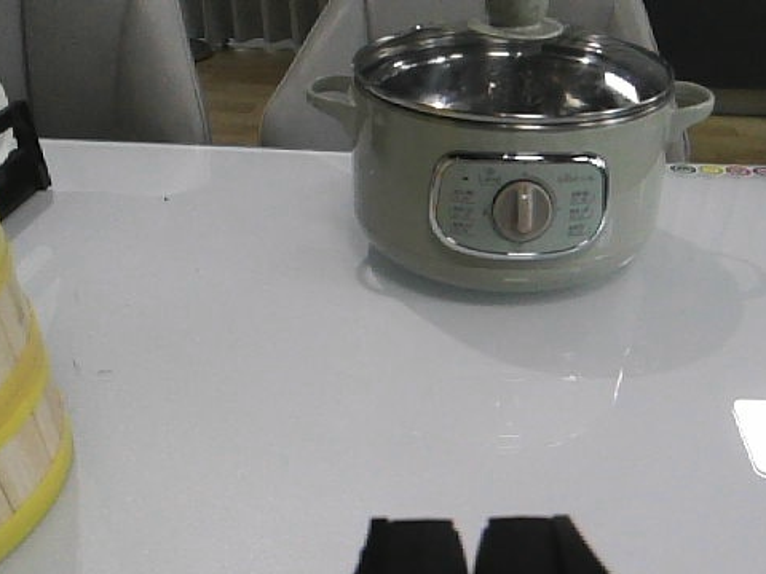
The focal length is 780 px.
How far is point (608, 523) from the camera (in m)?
0.415
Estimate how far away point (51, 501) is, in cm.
41.3
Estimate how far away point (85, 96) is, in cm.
93.3
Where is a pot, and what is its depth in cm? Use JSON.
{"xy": [511, 142], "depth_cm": 51.1}
